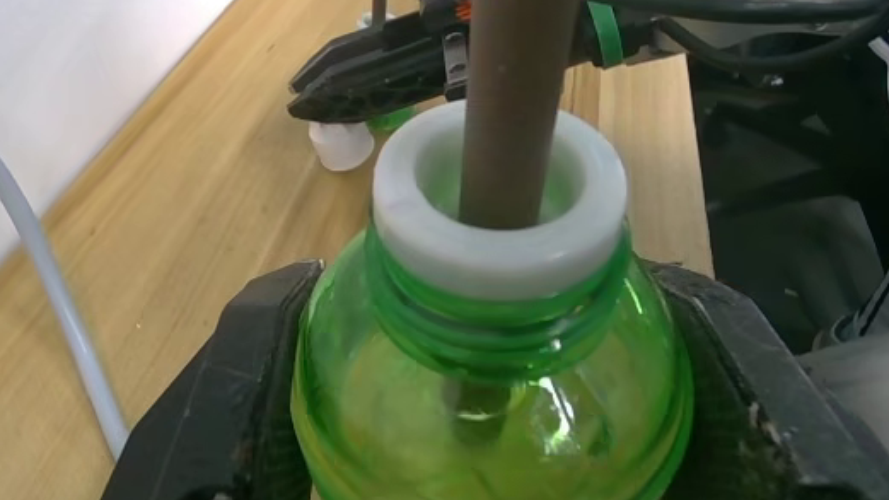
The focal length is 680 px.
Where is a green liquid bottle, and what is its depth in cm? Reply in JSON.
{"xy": [493, 389], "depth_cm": 6.4}
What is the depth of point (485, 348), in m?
0.062
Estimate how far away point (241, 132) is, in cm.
33.5
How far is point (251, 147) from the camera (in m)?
0.328
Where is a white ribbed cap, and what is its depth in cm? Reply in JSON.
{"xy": [487, 265], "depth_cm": 5.7}
